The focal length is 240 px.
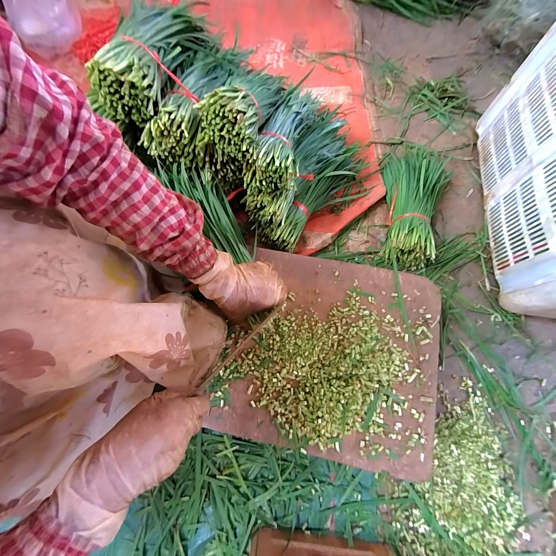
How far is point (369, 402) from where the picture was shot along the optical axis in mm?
385

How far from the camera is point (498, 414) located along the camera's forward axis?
20.61 inches

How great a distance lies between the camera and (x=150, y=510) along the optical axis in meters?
0.472

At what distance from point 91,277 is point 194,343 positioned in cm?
14.5

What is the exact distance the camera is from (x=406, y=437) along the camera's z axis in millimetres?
381

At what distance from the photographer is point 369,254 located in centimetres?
61.1

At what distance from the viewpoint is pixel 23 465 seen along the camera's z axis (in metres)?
0.292

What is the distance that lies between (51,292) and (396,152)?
844 mm

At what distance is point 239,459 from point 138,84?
0.697 meters

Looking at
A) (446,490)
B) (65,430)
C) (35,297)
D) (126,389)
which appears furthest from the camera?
(446,490)

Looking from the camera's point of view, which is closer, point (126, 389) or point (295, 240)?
point (126, 389)

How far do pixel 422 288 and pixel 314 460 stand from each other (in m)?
0.416

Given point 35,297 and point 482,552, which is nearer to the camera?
point 35,297

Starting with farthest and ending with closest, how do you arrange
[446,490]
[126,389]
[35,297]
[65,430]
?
[446,490] > [126,389] > [65,430] > [35,297]

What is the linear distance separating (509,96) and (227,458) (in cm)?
110.2

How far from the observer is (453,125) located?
745 mm

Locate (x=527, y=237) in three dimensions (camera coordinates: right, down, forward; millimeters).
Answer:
(548, -88, 516)

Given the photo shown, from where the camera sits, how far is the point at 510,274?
54.7 cm

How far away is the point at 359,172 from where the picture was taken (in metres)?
0.681

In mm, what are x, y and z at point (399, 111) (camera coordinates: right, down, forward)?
(389, -535, 754)

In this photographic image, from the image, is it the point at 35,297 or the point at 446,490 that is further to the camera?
the point at 446,490

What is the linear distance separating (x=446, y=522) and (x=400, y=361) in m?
0.359

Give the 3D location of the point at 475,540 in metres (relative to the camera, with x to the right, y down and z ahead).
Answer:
(0.378, 0.504, 0.451)
